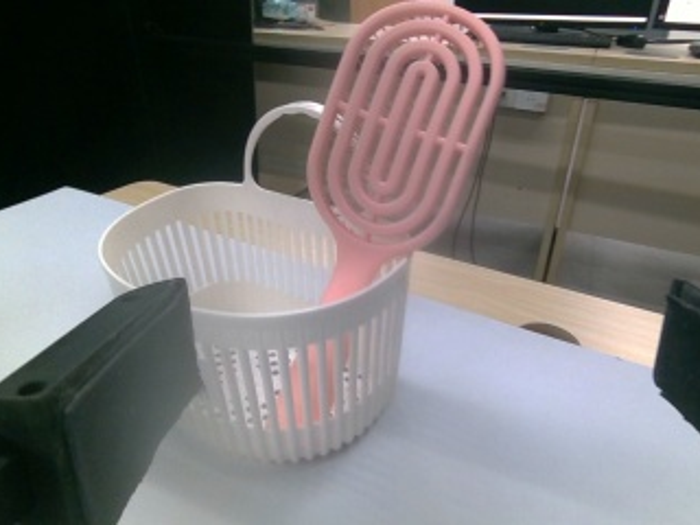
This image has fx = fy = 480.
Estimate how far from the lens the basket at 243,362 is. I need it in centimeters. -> Approx. 19.8 cm.
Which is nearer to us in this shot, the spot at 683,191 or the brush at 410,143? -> The brush at 410,143.
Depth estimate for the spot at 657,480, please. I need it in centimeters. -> Approx. 22.2 cm.
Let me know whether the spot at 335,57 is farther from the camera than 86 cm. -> Yes.
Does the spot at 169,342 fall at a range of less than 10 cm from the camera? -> Yes.
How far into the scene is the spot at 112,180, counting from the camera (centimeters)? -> Approx. 153.2 cm.
